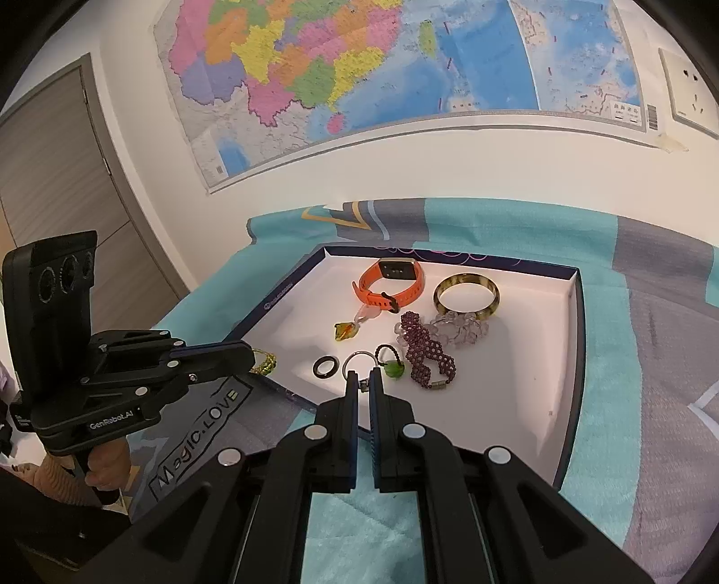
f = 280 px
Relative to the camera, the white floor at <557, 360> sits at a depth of 16.5 cm.
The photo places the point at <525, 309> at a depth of 21.0 cm.
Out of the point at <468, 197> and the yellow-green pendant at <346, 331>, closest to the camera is the yellow-green pendant at <346, 331>.
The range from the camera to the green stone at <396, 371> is 20.2 cm.
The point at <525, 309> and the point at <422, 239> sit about 19.8 cm from each other.
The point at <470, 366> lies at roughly 19.0 cm from the camera.
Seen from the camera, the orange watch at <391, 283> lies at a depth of 29.5 cm.
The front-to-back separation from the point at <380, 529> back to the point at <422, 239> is 24.9 cm.
